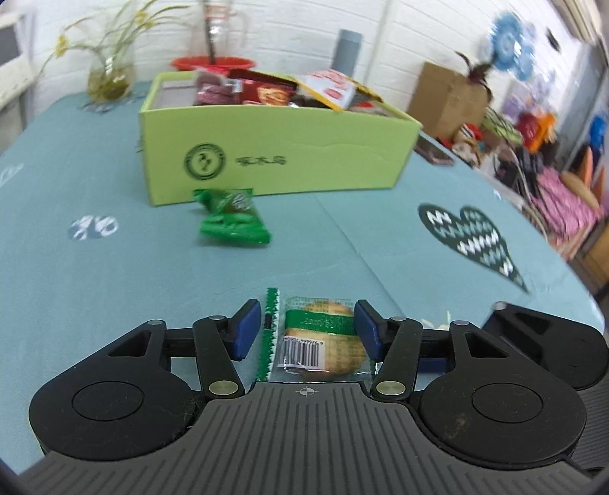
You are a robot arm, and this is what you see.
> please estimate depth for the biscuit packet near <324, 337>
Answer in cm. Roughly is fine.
about 14 centimetres
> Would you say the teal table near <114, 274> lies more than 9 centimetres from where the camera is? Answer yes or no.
yes
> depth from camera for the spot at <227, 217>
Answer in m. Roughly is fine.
about 0.20 metres
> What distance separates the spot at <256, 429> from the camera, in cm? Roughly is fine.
about 5 centimetres
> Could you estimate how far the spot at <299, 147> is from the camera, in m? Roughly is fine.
about 0.25 metres
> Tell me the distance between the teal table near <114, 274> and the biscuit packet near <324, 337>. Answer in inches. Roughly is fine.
about 6 inches
